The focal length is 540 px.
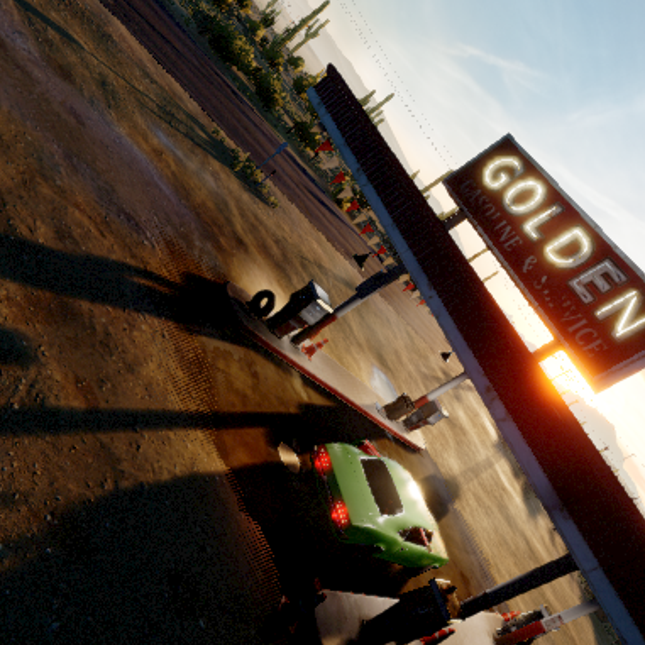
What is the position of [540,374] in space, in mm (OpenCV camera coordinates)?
(2591, 640, 6439)

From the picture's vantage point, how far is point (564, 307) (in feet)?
29.2

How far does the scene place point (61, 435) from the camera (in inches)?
241

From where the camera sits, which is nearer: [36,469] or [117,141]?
[36,469]

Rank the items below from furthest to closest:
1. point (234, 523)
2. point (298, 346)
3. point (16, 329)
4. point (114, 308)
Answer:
point (298, 346) > point (114, 308) > point (234, 523) > point (16, 329)

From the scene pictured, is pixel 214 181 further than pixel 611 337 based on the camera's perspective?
Yes

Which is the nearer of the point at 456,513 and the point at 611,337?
the point at 611,337

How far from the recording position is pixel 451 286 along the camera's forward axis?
7.80 m

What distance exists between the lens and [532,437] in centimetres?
626

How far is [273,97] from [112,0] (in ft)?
48.0

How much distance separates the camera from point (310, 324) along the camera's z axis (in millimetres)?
13264

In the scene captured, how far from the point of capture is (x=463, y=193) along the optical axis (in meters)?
11.1

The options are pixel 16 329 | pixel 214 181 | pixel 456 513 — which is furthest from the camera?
pixel 456 513

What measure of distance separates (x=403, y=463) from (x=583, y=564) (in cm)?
1208

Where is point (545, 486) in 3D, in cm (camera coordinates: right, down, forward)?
(247, 183, 592)

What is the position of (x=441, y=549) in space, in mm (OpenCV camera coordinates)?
(2726, 5240, 12179)

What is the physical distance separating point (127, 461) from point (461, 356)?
4.53 metres

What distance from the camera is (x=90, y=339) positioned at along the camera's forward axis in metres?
7.55

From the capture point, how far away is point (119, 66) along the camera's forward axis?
1518 centimetres

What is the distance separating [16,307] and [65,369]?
0.96m

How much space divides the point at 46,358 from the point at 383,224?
5417mm

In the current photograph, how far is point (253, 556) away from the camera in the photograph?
25.6 feet

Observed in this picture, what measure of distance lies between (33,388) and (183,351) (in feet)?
11.7
